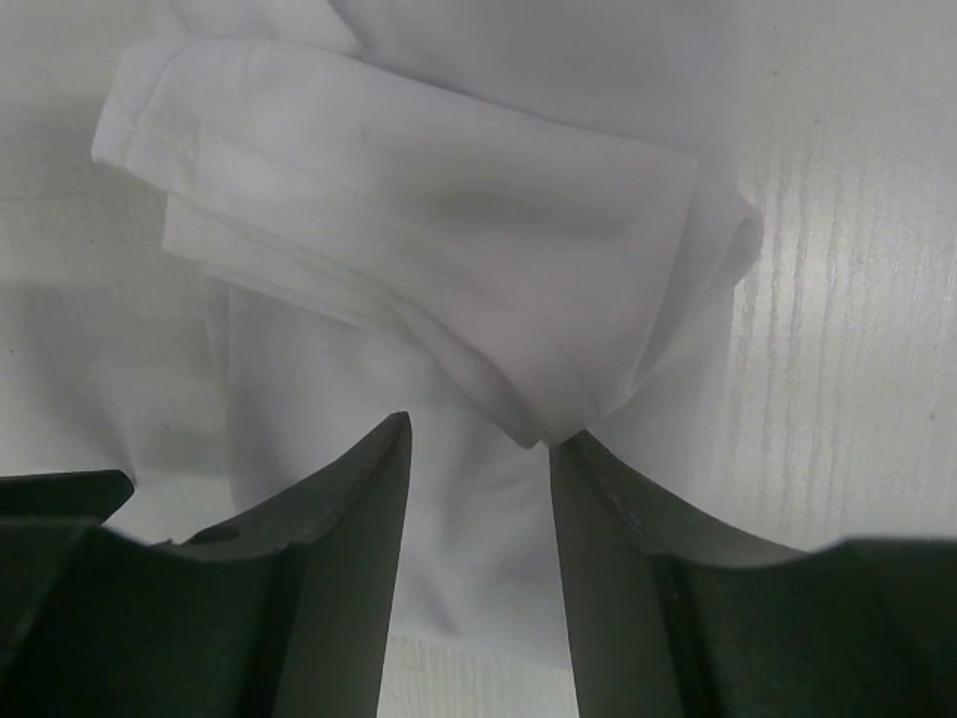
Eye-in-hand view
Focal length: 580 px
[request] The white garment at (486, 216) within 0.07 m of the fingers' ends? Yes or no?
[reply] Yes.
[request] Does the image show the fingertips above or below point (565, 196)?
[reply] Below.
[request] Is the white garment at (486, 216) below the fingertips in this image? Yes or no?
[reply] No.
